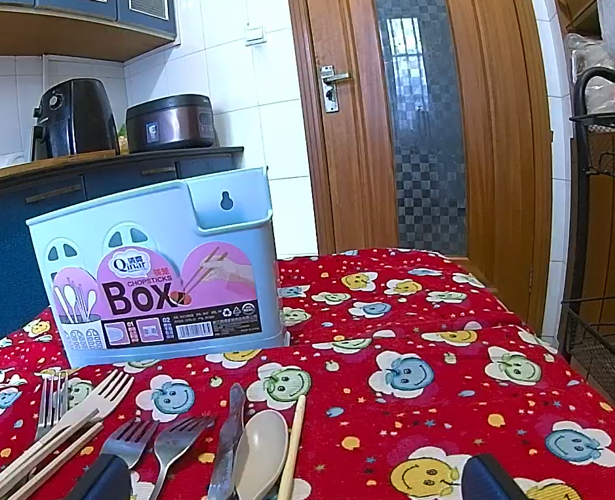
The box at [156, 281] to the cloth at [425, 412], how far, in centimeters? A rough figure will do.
Just about 19 centimeters.
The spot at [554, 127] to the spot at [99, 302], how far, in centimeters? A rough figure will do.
Just about 144 centimeters.
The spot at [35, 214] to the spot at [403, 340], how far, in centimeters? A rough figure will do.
Just about 76 centimeters.
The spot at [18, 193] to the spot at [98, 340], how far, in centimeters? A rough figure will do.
Just about 58 centimeters.
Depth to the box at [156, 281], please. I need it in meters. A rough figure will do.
Looks like 0.26 meters.
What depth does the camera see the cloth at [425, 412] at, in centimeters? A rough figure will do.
Somewhere near 19 centimeters.
